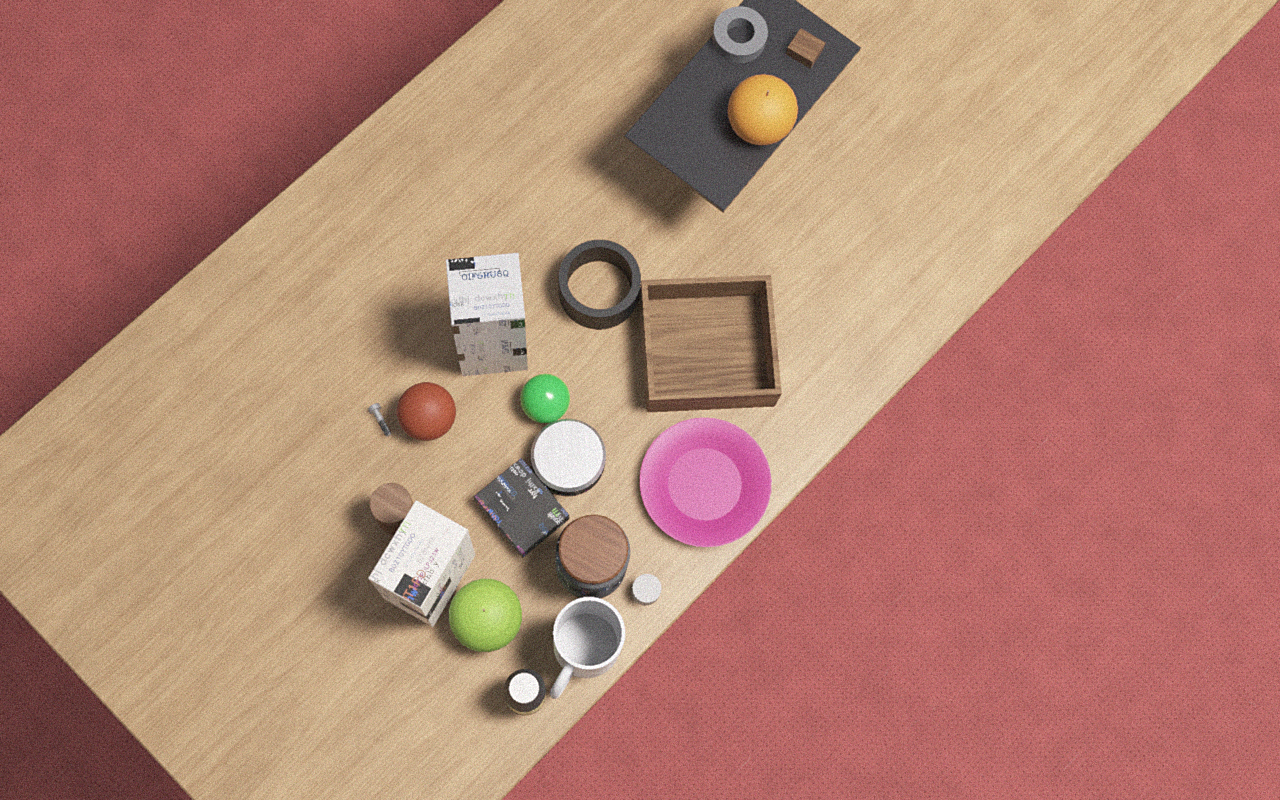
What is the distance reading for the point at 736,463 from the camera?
1.751m

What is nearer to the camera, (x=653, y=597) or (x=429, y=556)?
(x=429, y=556)

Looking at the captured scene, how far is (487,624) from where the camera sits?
1621 mm

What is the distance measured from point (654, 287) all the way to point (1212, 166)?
1.588 meters

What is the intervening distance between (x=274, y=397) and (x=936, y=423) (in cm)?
136.4

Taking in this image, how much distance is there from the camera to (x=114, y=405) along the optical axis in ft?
5.689

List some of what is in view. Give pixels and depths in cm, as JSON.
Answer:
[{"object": "mug", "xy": [586, 640], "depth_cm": 169.0}]

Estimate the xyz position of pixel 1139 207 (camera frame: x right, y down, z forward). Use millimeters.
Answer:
(939, -362, 2856)

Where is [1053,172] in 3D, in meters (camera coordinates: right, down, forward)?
(0.510, -0.281, 1.875)

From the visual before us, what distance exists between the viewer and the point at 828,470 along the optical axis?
269.0cm

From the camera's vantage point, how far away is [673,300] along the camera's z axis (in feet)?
5.909

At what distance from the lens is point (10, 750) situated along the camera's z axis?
2490mm

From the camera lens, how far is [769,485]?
173.3 centimetres

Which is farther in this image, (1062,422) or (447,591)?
(1062,422)

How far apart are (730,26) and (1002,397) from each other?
121.9cm

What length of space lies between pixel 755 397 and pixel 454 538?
394mm

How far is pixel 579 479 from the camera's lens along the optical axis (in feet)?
5.595
